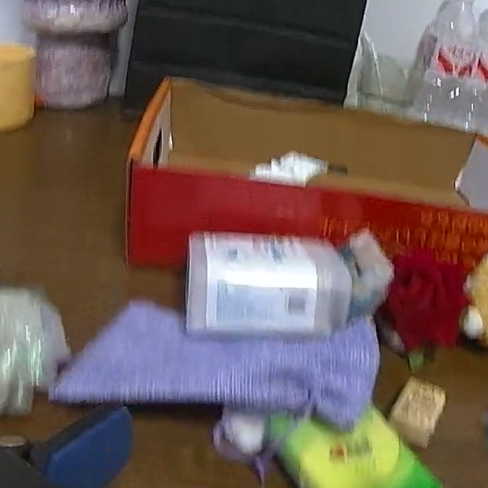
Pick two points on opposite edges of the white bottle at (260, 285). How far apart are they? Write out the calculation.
Physical size ≈ 8.6 cm
Edges: (186, 284), (353, 288)
Size in pixels = √((353 - 186)² + (288 - 284)²) = 167 px
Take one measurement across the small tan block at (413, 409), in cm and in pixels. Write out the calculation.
Physical size ≈ 2.4 cm
Edges: (395, 400), (438, 422)
Size in pixels = √((438 - 395)² + (422 - 400)²) = 48 px
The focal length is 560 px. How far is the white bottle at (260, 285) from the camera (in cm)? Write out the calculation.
Distance = focal length × physical size / size in pixels = 560 × 8.6 / 167 = 28.8 cm
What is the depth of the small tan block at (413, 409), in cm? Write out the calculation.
Distance = focal length × physical size / size in pixels = 560 × 2.4 / 48 = 28.0 cm
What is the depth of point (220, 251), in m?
0.30
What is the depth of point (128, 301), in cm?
32.2
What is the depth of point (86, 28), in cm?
56.2
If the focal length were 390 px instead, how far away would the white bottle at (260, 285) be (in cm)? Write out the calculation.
Distance = focal length × physical size / size in pixels = 390 × 8.6 / 167 = 20.1 cm
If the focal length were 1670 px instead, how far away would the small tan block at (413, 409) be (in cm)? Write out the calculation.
Distance = focal length × physical size / size in pixels = 1670 × 2.4 / 48 = 83.5 cm
